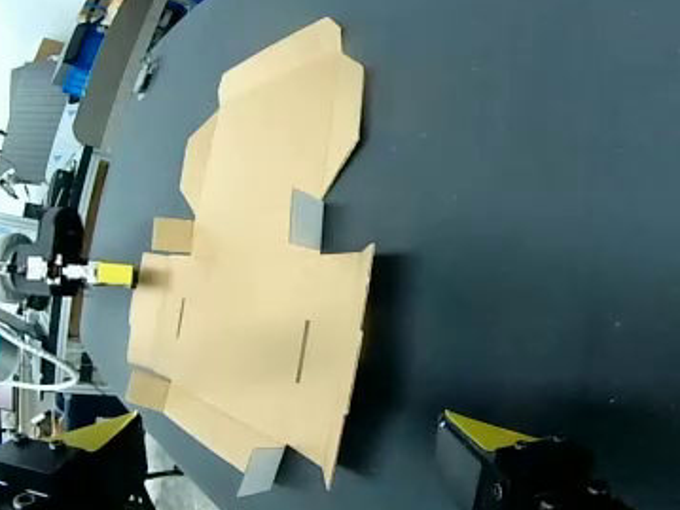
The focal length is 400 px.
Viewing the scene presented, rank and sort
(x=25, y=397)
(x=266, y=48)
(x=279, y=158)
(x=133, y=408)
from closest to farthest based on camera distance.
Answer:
1. (x=279, y=158)
2. (x=266, y=48)
3. (x=133, y=408)
4. (x=25, y=397)

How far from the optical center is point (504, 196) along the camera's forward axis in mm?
199

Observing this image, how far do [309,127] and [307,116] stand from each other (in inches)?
0.51

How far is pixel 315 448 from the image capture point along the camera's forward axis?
9.67 inches

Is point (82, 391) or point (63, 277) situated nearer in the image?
point (63, 277)

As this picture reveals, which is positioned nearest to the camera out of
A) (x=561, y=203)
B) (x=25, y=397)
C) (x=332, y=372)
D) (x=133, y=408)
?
(x=561, y=203)

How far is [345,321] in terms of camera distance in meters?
0.253

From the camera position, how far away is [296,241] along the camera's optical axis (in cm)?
25.0

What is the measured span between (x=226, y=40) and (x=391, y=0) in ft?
0.963

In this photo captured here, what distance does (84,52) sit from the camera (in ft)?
5.538

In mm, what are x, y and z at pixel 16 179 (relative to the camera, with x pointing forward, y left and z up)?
(2225, 2382, 627)

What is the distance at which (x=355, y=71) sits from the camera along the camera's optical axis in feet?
0.959

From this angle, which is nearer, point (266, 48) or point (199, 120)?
point (266, 48)

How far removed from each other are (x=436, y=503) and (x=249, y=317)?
208 mm

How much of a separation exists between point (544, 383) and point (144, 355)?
0.425 metres

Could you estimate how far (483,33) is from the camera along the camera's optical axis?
0.221m

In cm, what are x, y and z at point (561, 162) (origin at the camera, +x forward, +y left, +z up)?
(18.0, -11.5, 4.9)

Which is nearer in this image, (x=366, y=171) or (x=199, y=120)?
(x=366, y=171)

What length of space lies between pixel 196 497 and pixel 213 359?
1693mm

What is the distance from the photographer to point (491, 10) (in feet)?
0.718

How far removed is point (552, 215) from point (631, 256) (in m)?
0.047

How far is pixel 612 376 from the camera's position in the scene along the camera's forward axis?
14.4 centimetres

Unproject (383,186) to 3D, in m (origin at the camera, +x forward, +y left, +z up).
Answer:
(0.256, -0.029, 0.044)
